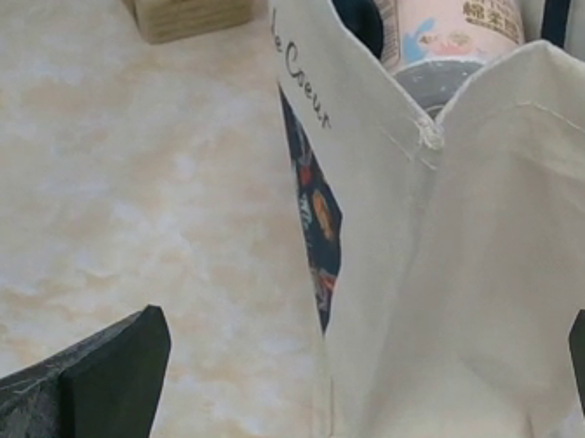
i need the depth for the point at column 28, row 270
[centimeters] Answer: 45.8
Kindly provide the distance between the cloth tote bag located at column 526, row 209 and the printed roll located at column 450, row 13. [centimeters] Answer: 16.7
Can you estimate how far the point at column 507, row 398 is from the point at column 477, row 355 (centimeters)? Answer: 4.4
From the camera's point of view, how much farther is the point at column 121, row 235 than the point at column 507, row 398 (centimeters)? Answer: 9.8
Can you tell how far the cloth tote bag located at column 526, row 209 is from the camera (centimeters)? Answer: 27.6
At what distance from the camera does the point at column 30, row 418 appear (centimeters)? Answer: 9.5
Work out whether the point at column 140, row 101 or the point at column 477, row 355 is the more distant one. Answer: point at column 140, row 101
depth from camera for the printed roll located at column 450, row 13
[centimeters] Answer: 39.4
